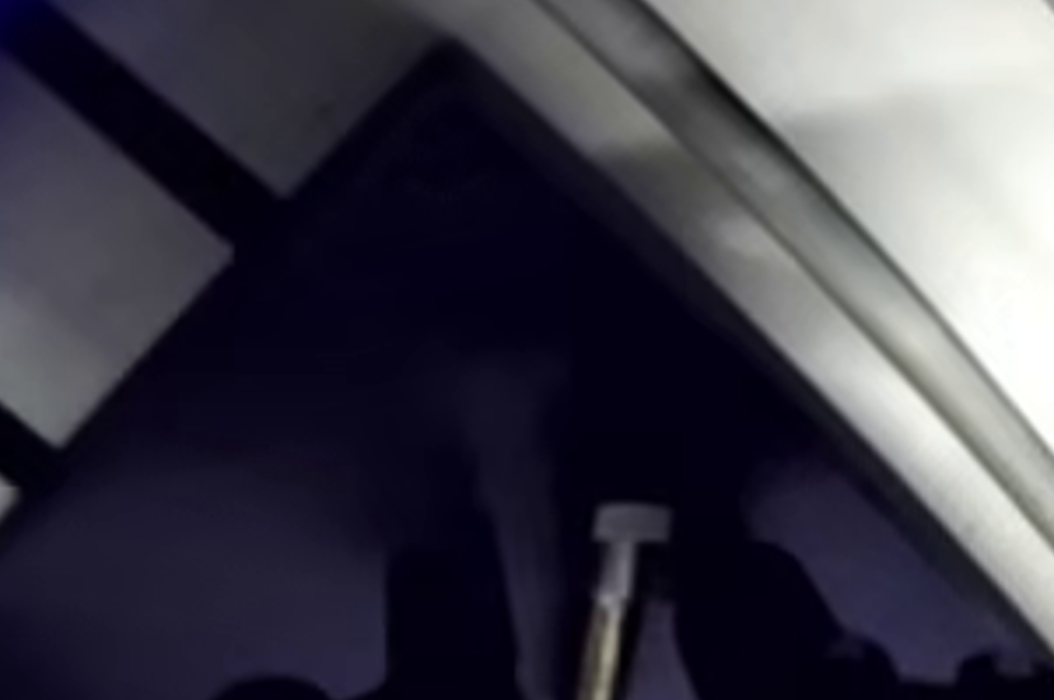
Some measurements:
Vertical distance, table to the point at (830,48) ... 0.0 cm
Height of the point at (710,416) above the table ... 2.5 cm
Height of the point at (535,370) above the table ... 2.7 cm
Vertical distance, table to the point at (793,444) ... 2.3 cm
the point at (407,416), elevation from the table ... 2.7 cm
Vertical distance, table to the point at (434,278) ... 3.0 cm
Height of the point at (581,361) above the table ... 2.7 cm
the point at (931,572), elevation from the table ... 1.9 cm
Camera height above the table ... 16.7 cm
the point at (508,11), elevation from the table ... 0.0 cm
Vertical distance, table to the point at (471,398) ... 2.7 cm
